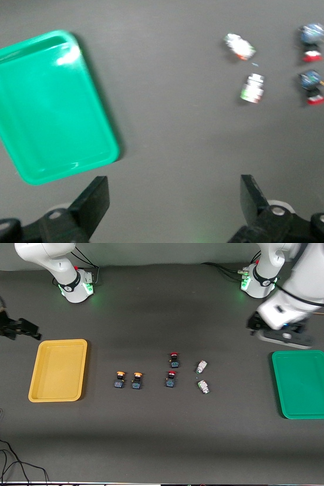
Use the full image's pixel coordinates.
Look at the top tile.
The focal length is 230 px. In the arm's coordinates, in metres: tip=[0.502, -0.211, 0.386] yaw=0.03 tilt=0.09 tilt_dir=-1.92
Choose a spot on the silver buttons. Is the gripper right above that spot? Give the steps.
Silver buttons: pixel (278, 211)
Spot straight below the gripper: (190, 102)
Gap right in the picture ≈ 0.053 m
Gap up in the picture ≈ 0.022 m, after correcting for the viewing angle (in raw pixels, the point is below the landing spot)
Picture right, in the arm's axes = (cos(yaw), sin(yaw)) = (cos(0.03), sin(0.03)) = (1.000, 0.030)
Picture up, in the arm's axes = (-sin(yaw), cos(yaw)) = (-0.030, 1.000)
Move = gap right * picture right + gap up * picture up = 0.053 * (1.000, 0.030) + 0.022 * (-0.030, 1.000) = (0.052, 0.024) m
Goal = tip + move = (0.502, -0.211) + (0.052, 0.024) = (0.554, -0.187) m
Distance to move = sqrt(0.052^2 + 0.024^2) = 0.057 m
Lined up (within 0.02 m)? 0.057 >= 0.02, so no
